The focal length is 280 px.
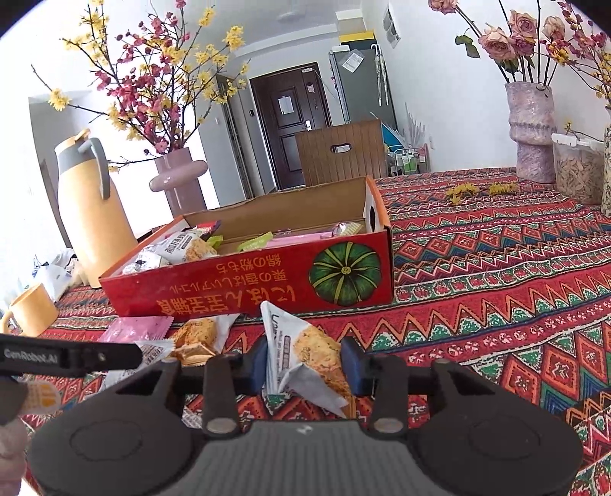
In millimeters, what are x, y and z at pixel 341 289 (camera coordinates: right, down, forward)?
(30, 12, 234)

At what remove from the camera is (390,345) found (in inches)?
7.71

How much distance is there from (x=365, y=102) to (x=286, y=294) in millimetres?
3055

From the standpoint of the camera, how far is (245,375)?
92mm

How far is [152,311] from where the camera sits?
281 millimetres

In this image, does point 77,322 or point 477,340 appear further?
point 77,322

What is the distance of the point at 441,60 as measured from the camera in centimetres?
103.9

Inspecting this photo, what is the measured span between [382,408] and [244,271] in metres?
0.189

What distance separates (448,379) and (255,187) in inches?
158.85

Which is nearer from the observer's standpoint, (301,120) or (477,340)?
(477,340)

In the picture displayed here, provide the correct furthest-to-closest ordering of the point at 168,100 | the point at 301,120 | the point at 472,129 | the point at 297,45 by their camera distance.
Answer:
the point at 301,120
the point at 297,45
the point at 472,129
the point at 168,100

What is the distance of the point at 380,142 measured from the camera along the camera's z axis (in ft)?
3.623

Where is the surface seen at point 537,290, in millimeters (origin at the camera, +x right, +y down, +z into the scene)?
(207, 13, 192)

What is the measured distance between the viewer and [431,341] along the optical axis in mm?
187

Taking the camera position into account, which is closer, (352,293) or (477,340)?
(477,340)

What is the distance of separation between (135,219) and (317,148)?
2748 mm

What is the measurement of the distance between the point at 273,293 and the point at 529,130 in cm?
64.0

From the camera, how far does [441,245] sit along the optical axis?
310 mm

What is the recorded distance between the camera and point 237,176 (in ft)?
11.032

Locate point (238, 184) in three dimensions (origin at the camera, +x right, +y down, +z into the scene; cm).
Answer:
(-85.1, -114.6, 338.8)

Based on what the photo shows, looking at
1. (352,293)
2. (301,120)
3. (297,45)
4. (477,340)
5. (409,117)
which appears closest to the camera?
(477,340)

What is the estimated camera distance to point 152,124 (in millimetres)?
442

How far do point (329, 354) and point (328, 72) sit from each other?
4709 mm
